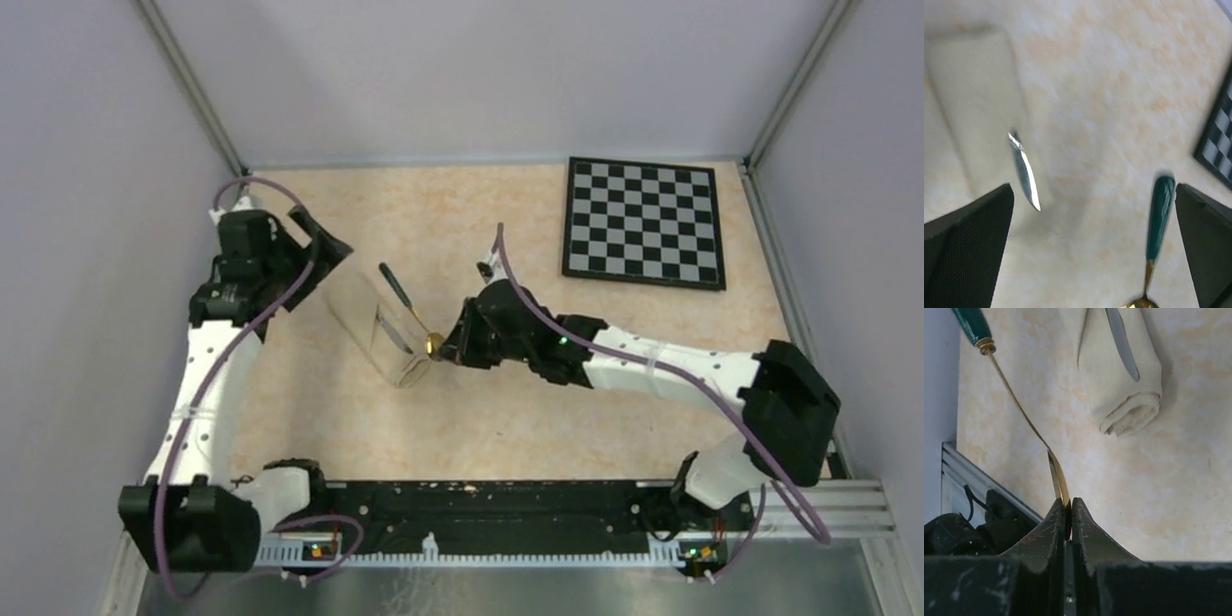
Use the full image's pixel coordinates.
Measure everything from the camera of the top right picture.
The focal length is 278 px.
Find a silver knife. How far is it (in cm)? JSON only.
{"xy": [1024, 173], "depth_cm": 36.0}
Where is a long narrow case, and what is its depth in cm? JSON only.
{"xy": [975, 106], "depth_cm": 31.6}
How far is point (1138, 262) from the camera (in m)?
0.51
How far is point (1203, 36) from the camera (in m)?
0.54
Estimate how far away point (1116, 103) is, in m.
0.44
